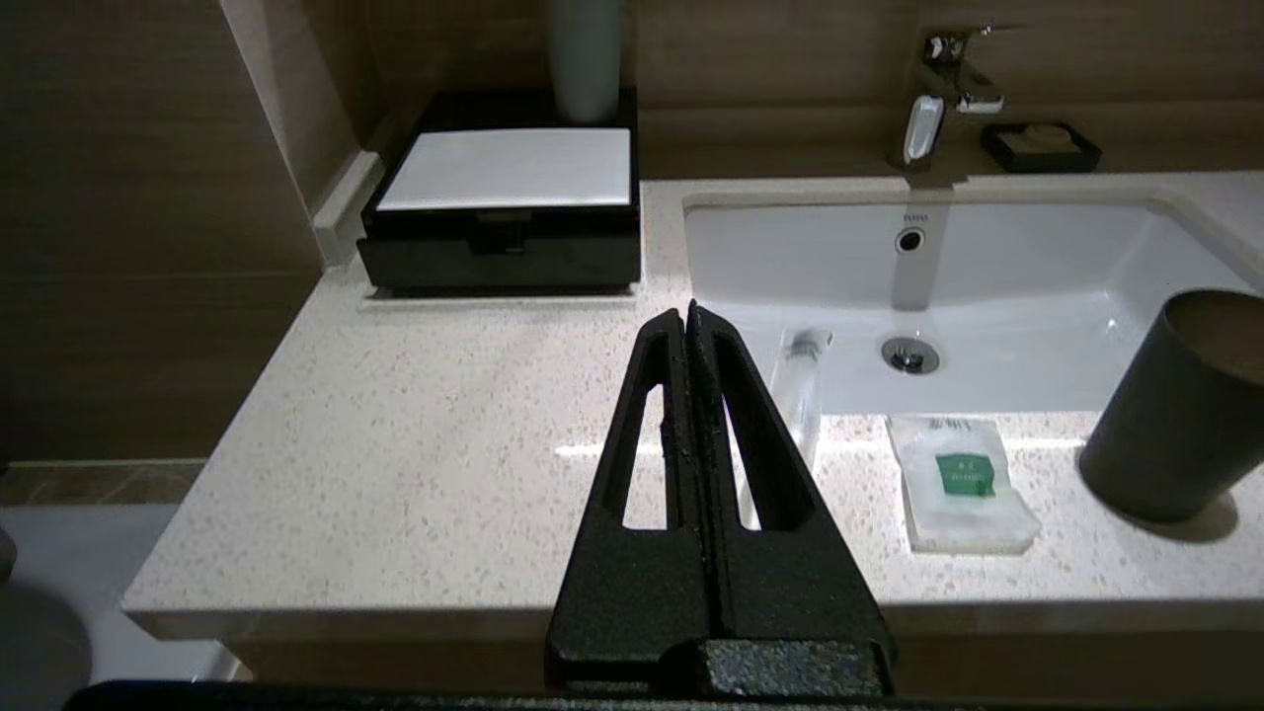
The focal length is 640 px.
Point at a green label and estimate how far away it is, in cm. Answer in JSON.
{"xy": [960, 481], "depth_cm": 35.2}
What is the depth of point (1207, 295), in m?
0.320
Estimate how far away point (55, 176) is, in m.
0.493
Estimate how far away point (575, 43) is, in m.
0.560
